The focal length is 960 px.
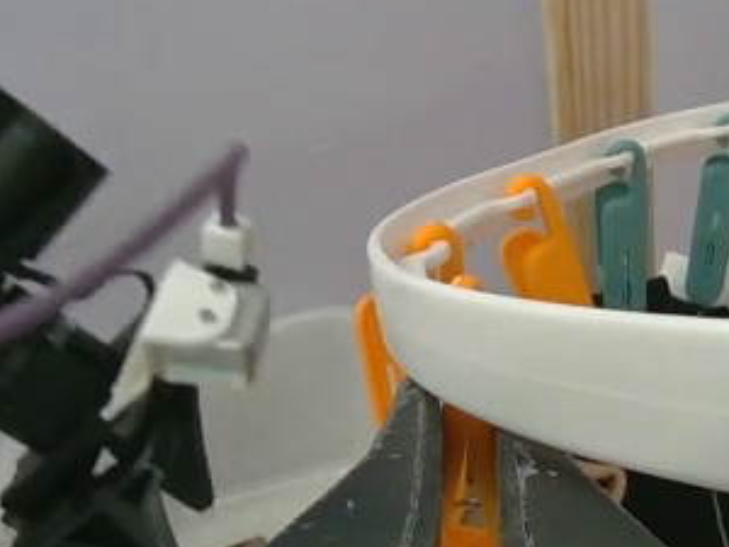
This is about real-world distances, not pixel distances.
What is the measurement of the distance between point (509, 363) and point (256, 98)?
2.046 feet

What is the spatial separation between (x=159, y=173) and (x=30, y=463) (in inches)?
12.59

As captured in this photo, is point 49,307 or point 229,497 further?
point 229,497

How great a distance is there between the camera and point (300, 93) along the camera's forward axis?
736 millimetres

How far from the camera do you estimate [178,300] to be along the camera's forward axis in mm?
414

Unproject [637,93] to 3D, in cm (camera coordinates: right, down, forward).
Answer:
(12.2, -8.1, 41.4)

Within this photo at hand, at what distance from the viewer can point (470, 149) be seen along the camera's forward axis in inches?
31.72

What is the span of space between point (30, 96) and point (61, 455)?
32.5cm

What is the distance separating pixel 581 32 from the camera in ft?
1.267

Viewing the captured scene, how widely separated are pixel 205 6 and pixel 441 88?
7.73 inches

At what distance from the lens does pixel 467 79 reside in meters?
0.777

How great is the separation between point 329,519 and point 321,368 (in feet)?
2.204

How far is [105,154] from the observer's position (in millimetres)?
711

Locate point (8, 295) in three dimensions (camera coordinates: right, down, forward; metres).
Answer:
(-0.150, 0.009, 0.431)

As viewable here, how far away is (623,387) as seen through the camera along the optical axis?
0.115 m

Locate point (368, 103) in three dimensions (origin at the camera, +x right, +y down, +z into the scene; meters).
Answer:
(0.005, -0.134, 0.758)

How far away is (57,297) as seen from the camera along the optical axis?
1.458 ft

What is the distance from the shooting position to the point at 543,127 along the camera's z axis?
0.820 metres

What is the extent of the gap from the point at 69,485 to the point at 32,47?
0.338m
